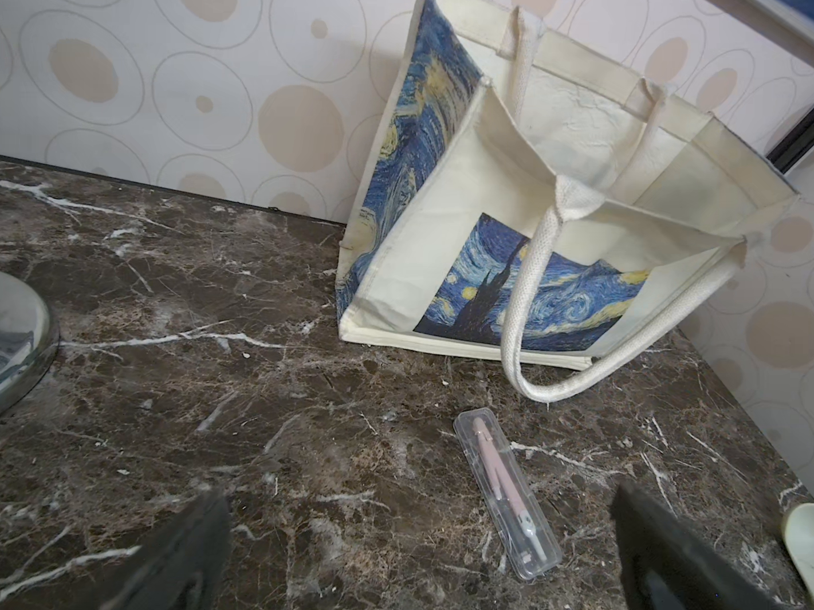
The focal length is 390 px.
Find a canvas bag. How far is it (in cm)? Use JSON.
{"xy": [516, 143], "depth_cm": 23.0}
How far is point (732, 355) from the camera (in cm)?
70.9
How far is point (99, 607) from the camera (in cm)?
6.1
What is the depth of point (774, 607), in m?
0.060
